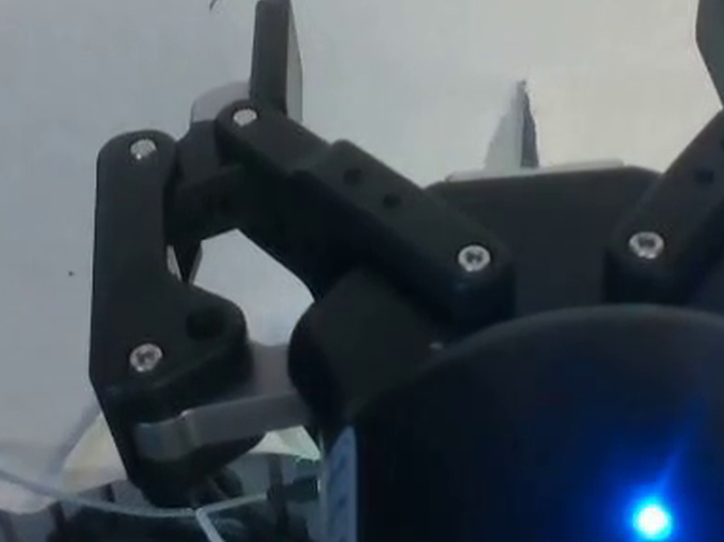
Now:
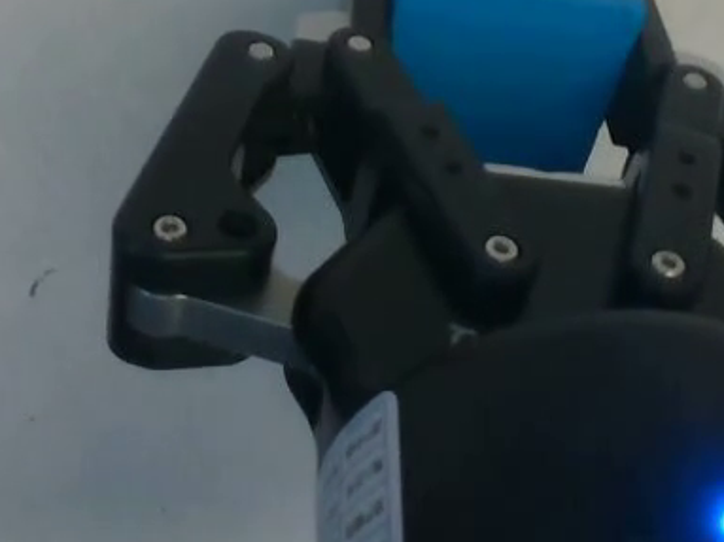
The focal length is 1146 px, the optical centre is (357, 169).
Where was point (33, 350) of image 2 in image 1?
[199, 52]
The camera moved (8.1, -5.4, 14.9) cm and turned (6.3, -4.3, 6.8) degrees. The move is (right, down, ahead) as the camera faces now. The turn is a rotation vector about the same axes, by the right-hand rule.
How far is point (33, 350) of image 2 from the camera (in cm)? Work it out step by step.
In image 1: (199, 52)
Lens distortion: small
Without the rotation = (199, 52) rotated by (-6.3, 4.3, -6.8) degrees = (281, 193)
Shift in x = 281 - 33 = 248 px
Pixels from centre = 281 - 357 = -76 px
Depth = (focal length × move right - pixels from centre × move ahead) / shift = (1146 × 8.1 - (-76) × 14.9) / 248 = (9282.6 - (-1132.4)) / 248 = 10415 / 248 = 42.0 cm
